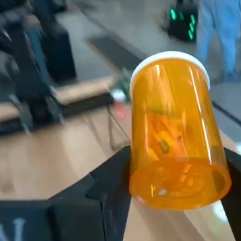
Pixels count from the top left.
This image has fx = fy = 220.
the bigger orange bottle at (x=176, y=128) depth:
89 mm.
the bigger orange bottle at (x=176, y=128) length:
80 mm.
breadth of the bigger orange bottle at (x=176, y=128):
39 mm.
